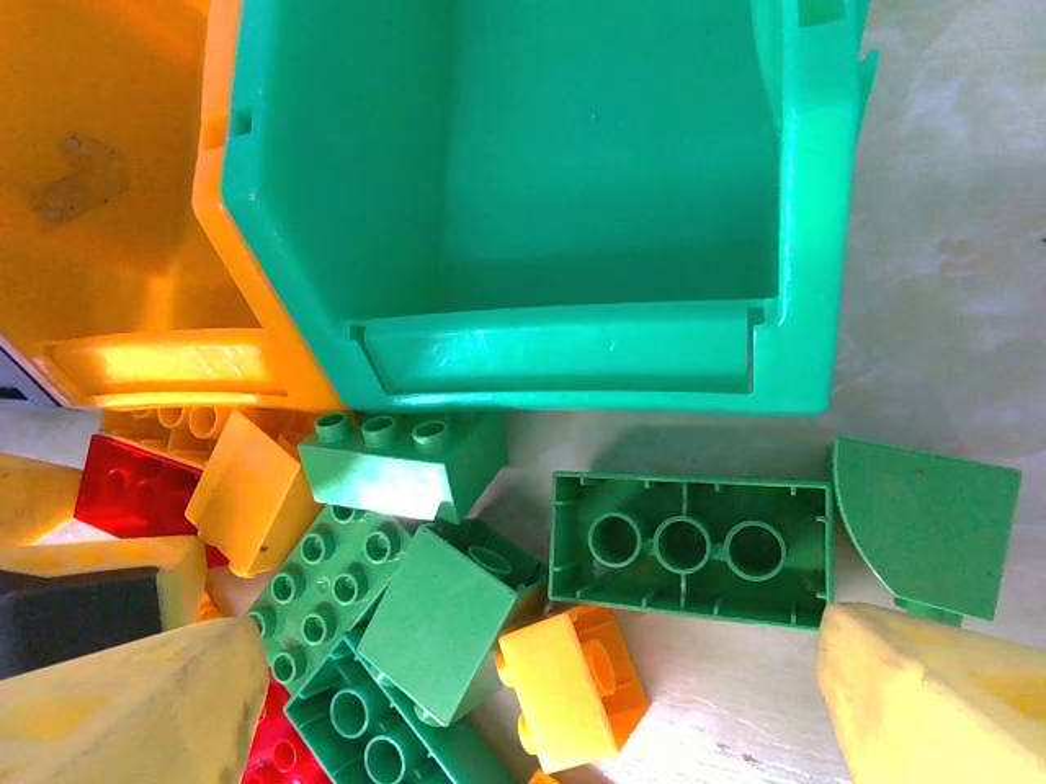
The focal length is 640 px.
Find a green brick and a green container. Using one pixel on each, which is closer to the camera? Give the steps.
Green brick: pixel (710, 547), depth ≈ 14.5 cm
Green container: pixel (499, 203), depth ≈ 19.8 cm
Depths: 14.5 < 19.8
Answer: green brick
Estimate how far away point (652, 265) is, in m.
0.178
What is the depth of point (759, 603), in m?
0.144
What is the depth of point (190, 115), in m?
0.257
